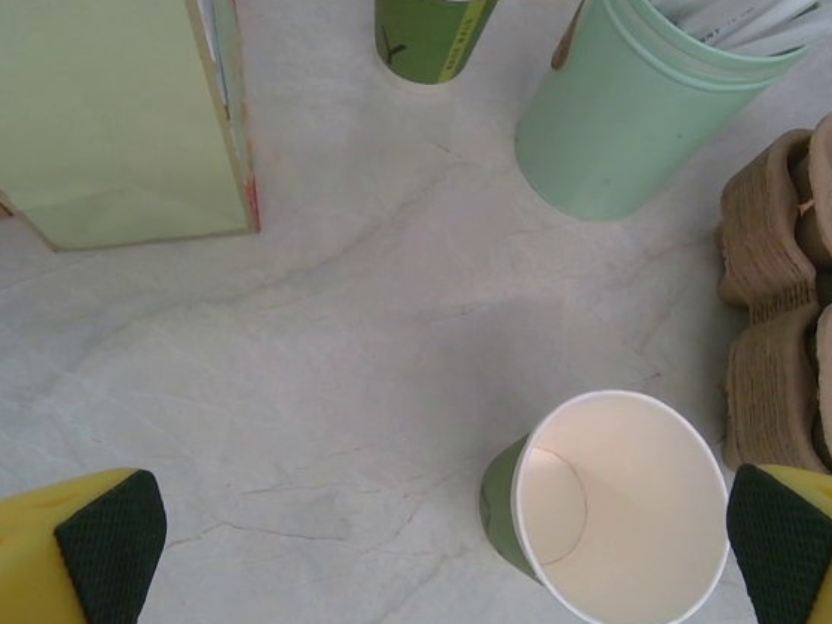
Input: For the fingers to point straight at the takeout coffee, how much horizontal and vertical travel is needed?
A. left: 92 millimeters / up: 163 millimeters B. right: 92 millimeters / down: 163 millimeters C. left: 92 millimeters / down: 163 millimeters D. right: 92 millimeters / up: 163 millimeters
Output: B. right: 92 millimeters / down: 163 millimeters
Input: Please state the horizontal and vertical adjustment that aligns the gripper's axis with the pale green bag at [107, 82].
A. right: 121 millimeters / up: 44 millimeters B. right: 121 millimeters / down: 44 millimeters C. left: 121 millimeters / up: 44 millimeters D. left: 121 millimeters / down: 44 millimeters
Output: C. left: 121 millimeters / up: 44 millimeters
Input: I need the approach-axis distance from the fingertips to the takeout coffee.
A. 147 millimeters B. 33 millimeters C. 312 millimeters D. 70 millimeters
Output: A. 147 millimeters
